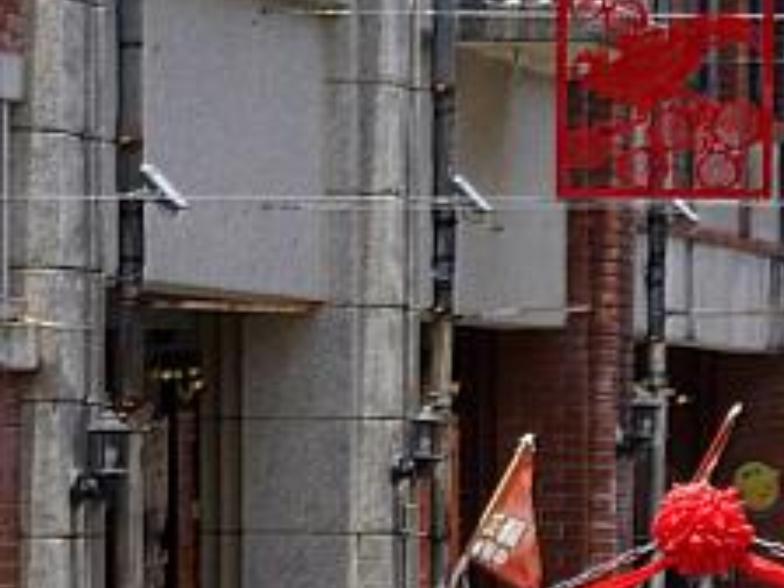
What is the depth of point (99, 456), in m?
19.375
